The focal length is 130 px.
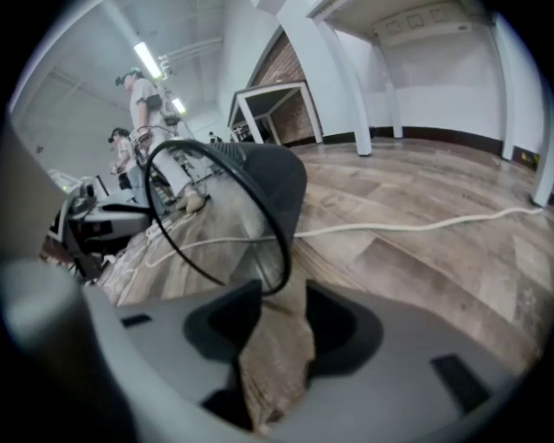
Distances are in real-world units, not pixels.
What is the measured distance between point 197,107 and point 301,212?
6.90 metres

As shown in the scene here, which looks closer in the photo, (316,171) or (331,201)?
(331,201)

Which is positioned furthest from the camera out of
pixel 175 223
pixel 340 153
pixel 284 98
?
pixel 284 98

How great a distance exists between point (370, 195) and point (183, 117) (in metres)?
7.06

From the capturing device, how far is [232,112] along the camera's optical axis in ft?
4.09

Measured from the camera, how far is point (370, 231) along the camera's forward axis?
0.21 m

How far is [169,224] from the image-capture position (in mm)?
840

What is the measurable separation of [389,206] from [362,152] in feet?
1.46

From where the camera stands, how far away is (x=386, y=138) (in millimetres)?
720

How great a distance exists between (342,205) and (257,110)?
2071 millimetres

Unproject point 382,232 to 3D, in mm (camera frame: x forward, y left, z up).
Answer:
(195, -181, -28)

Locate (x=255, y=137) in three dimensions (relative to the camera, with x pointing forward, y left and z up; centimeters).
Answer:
(110.2, 23.8, 76.1)

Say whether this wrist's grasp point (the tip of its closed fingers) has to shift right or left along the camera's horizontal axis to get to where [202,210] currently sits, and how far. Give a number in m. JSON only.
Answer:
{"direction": "left", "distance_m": 0.503}

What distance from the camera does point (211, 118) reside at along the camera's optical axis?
4.40 m

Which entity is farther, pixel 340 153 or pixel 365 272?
pixel 340 153

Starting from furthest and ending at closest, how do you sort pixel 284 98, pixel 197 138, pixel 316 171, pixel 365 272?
1. pixel 197 138
2. pixel 284 98
3. pixel 316 171
4. pixel 365 272

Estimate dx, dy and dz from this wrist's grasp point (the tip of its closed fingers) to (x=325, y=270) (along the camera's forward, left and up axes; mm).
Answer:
(78, -75, -30)

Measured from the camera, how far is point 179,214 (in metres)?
1.00

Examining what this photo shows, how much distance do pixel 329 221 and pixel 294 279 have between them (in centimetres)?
14.9

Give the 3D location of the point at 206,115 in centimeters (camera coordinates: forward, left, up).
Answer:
(426.0, 321.5, 439.3)

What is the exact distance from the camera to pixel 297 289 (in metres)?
0.18

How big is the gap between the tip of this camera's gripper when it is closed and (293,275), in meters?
0.10

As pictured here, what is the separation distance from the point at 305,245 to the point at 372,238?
121mm

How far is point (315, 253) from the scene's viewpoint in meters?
0.22

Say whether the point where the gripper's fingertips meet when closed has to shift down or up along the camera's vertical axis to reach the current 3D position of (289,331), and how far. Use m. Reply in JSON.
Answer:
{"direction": "down", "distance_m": 0.091}

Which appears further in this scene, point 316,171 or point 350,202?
point 316,171

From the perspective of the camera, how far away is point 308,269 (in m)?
0.20
